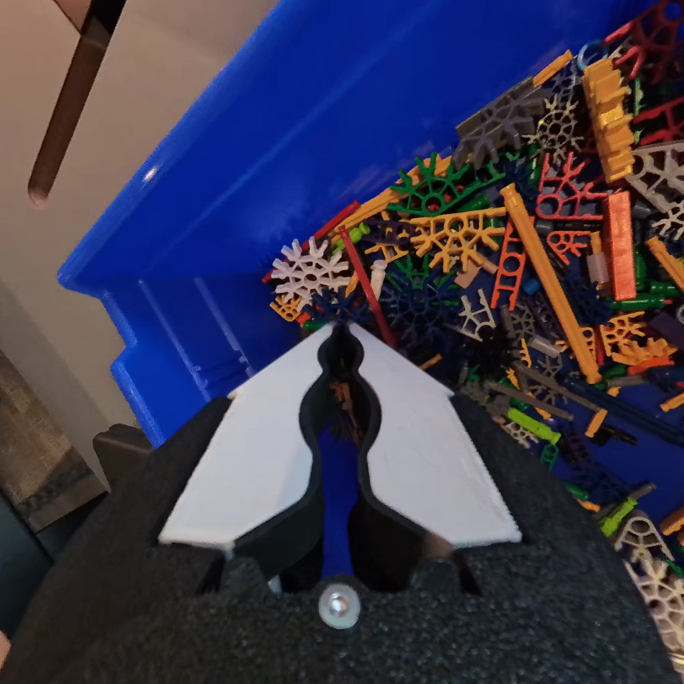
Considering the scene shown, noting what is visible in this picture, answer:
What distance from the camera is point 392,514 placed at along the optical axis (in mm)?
65

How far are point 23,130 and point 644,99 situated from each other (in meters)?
0.353

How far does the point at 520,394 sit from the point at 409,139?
11.3 centimetres

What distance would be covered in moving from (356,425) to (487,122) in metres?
0.143

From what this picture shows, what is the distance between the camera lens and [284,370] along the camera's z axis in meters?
0.106

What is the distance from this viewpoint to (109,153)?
24.3cm

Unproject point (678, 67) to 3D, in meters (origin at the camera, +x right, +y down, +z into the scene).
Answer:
(0.106, -0.086, 0.123)

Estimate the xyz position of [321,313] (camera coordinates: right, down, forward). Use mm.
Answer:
(-10, -13, 190)

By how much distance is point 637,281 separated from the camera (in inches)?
5.47

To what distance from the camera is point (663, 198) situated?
0.128m

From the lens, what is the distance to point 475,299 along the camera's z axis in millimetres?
168

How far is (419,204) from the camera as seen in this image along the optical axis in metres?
0.165

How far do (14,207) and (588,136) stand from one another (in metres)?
0.369

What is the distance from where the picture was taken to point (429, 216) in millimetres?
160

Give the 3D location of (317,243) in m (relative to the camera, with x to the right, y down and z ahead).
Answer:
(-0.011, -0.046, 0.182)

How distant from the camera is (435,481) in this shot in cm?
7.1

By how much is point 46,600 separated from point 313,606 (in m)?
0.040

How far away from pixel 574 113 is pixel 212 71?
0.171 metres
